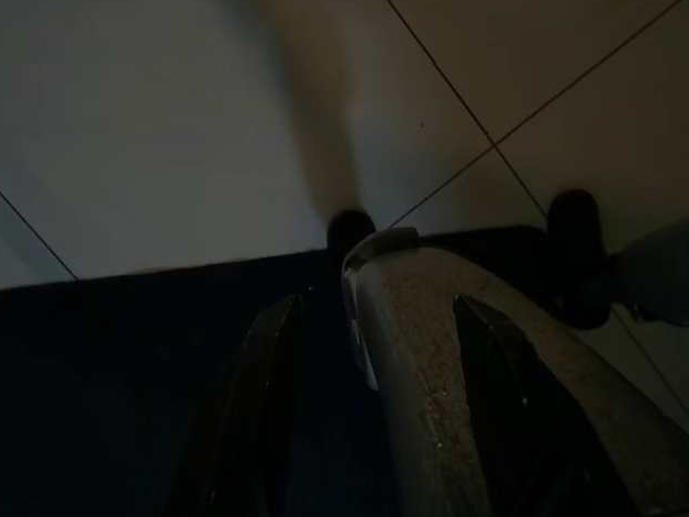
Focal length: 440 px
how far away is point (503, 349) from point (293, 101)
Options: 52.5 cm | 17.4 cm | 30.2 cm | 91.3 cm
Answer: 52.5 cm
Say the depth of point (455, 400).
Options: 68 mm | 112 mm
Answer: 112 mm
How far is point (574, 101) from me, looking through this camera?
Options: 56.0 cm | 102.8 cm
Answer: 56.0 cm
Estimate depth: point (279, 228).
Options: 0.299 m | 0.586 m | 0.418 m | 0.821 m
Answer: 0.586 m
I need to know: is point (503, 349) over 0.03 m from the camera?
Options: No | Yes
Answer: Yes
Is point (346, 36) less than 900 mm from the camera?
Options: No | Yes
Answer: Yes
